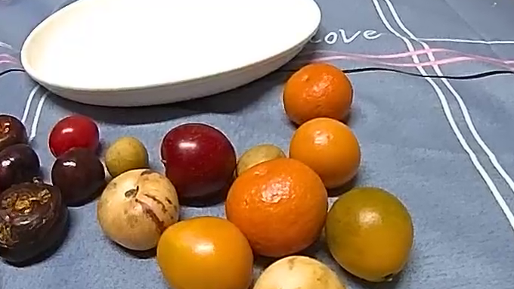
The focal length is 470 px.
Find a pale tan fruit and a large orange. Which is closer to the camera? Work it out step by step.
Pale tan fruit: pixel (138, 204), depth ~ 20.0 cm
Large orange: pixel (319, 88), depth ~ 27.6 cm
Compare the depths: 20.0 < 27.6
Answer: pale tan fruit
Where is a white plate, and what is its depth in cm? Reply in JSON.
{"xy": [181, 37], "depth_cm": 39.1}
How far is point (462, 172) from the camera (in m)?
0.264
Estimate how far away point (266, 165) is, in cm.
20.7
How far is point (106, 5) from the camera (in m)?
0.417
